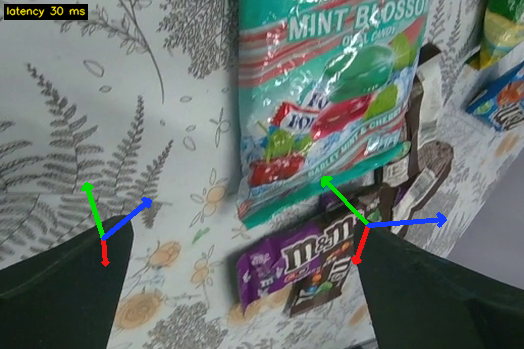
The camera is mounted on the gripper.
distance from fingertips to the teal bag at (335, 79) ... 9.0 cm
